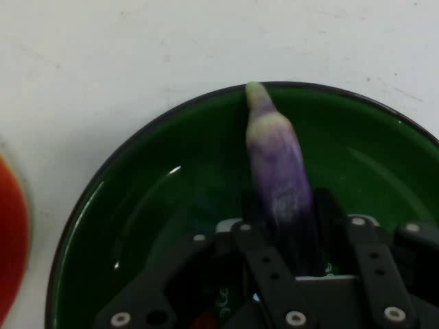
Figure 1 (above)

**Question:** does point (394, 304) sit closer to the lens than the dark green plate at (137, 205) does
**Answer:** yes

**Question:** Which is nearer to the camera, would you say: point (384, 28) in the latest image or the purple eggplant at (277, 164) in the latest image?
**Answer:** the purple eggplant at (277, 164) in the latest image

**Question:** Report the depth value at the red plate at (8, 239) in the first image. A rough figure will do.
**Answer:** around 209 mm

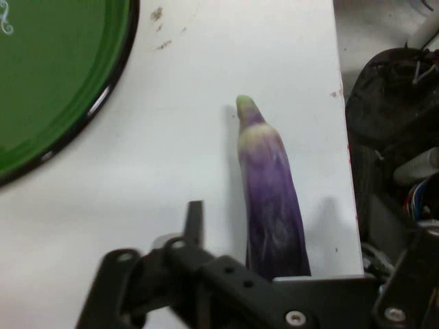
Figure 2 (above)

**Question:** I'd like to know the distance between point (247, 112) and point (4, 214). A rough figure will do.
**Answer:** around 136 mm

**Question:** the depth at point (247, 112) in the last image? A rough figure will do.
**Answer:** around 209 mm

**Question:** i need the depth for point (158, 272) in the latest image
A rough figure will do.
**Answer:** around 130 mm

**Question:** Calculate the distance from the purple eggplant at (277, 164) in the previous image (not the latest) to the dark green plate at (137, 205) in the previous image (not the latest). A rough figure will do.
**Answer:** around 80 mm

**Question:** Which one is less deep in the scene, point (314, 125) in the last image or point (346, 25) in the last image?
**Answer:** point (314, 125) in the last image

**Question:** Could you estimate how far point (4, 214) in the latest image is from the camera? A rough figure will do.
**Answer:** around 216 mm

